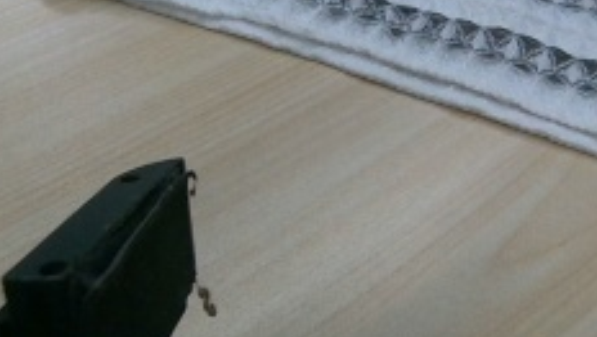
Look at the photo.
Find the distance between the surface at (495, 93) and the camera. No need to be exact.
16 centimetres
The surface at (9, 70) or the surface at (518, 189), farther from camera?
the surface at (9, 70)
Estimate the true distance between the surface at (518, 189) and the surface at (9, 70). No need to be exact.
15 centimetres
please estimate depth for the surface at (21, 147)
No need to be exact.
16 centimetres
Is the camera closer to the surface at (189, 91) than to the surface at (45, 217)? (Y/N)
N
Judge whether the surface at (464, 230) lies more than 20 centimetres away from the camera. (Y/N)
N
